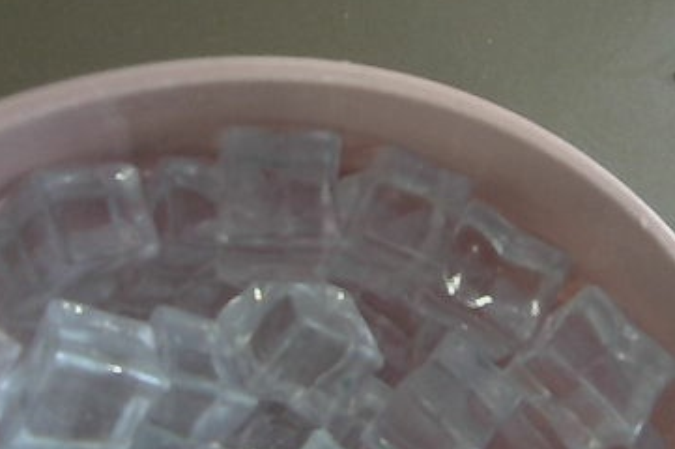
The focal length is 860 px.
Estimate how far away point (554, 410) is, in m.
0.178
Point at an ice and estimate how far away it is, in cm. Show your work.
Position in the image: (90, 378)
Edges: (19, 366), (135, 431)
Size in the image = sqrt((135 - 19)**2 + (431 - 366)**2) = 133 px
True size ~ 2.3 cm
Depth = focal length * true size / size in the image = 860 * 2.3 / 133 = 14.9 cm
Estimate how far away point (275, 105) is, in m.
0.165
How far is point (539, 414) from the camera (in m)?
0.178
